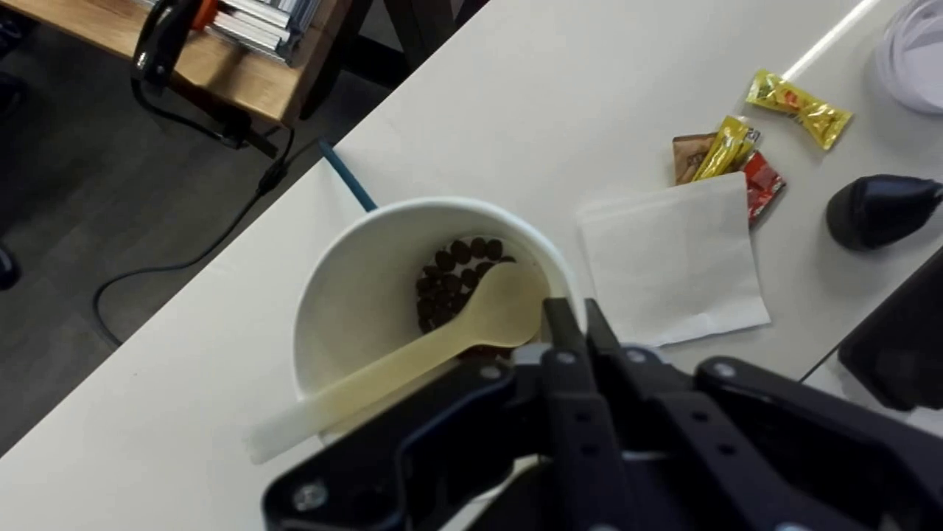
(1) Hey, how wide's the white napkin seen at column 675, row 270? Round it.
Solution: roughly 12 centimetres
